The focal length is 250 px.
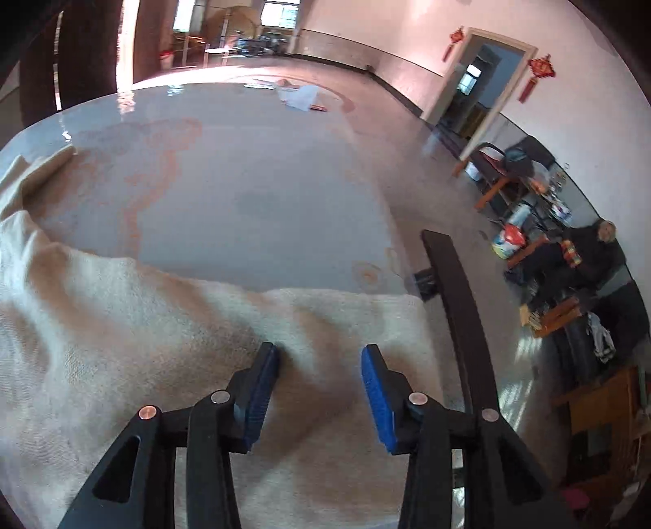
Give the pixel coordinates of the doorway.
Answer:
(480, 81)

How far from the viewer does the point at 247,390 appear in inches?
3.19

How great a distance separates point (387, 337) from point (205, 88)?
1.436 feet

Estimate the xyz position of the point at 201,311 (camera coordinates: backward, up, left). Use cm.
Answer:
(-11.1, -1.2, 5.7)

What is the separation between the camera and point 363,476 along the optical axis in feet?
0.309

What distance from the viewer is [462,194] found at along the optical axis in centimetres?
221.4

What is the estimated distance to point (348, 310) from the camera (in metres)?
0.136

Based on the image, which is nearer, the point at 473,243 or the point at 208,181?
the point at 208,181

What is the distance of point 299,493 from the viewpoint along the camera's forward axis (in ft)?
0.274

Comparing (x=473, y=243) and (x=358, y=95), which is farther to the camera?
(x=358, y=95)

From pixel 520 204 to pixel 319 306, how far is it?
280.0cm

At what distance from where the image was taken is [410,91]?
151.20 inches

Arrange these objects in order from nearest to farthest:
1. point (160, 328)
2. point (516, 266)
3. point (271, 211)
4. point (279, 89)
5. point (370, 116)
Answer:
point (160, 328) < point (271, 211) < point (279, 89) < point (516, 266) < point (370, 116)

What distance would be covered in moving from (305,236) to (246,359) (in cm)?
8.6

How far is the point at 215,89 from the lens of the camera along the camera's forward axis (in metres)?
0.281

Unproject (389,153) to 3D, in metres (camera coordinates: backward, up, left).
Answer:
(-2.192, 1.317, -0.690)

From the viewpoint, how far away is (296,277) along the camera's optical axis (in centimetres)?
14.1

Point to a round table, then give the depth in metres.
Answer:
(252,195), 0.167 metres

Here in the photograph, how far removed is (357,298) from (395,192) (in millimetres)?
1891
